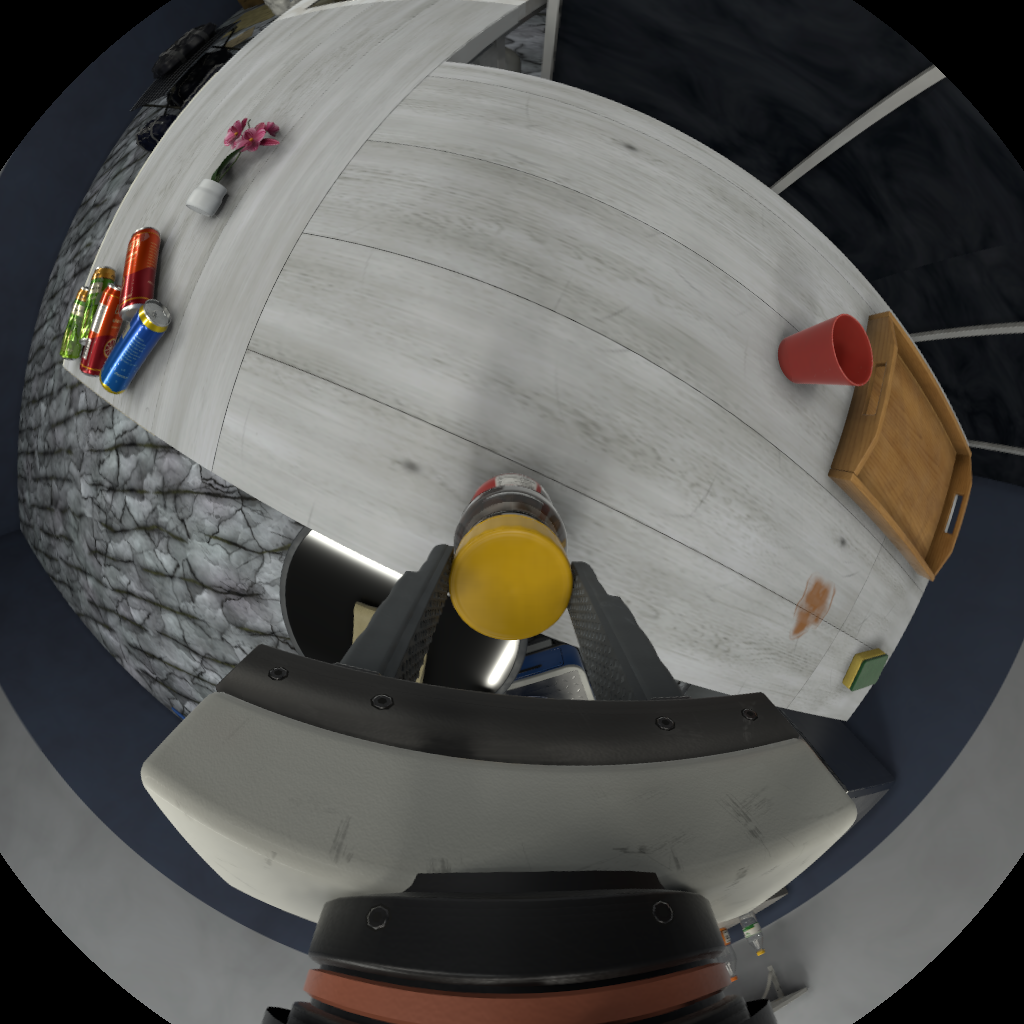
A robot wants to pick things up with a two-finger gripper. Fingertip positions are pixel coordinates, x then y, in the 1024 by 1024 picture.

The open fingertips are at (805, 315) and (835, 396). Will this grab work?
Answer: Yes

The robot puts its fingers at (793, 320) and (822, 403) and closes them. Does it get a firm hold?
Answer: No

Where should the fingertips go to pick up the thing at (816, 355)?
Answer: [[807, 319], [830, 393]]

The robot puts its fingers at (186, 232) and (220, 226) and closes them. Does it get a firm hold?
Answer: No

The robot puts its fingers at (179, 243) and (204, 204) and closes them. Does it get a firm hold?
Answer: No

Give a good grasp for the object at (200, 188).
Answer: [[198, 218], [225, 181]]

